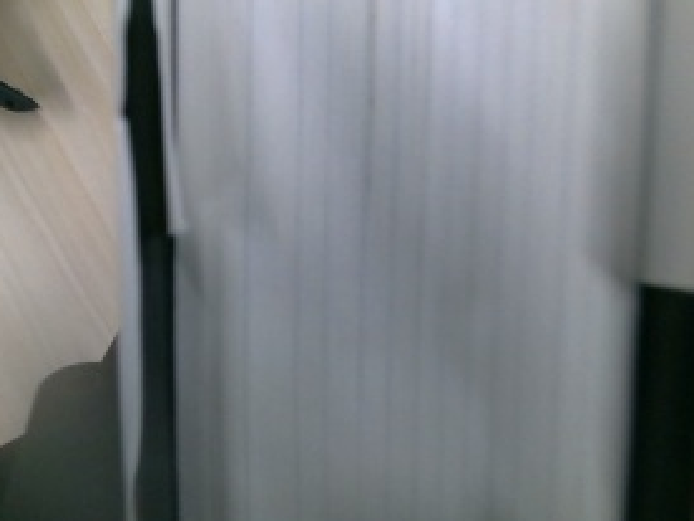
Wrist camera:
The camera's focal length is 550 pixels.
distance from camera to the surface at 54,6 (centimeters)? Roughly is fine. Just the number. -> 22
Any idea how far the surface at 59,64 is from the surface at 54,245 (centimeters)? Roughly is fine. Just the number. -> 8
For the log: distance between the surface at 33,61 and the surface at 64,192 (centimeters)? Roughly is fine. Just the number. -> 6
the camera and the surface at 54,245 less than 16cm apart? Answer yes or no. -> no
